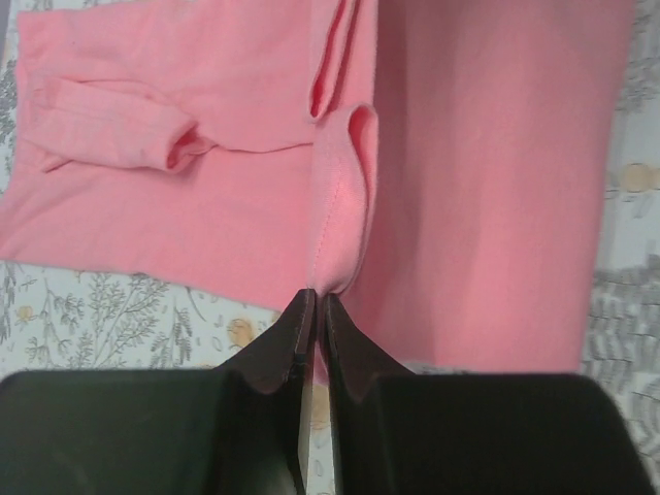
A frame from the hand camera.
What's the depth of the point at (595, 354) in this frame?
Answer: 17.8 cm.
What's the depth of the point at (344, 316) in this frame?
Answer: 11.6 cm.
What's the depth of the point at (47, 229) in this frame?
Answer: 32.4 cm.
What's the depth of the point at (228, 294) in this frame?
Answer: 25.6 cm.
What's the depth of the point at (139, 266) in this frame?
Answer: 28.6 cm.
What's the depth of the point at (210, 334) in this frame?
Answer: 26.4 cm.
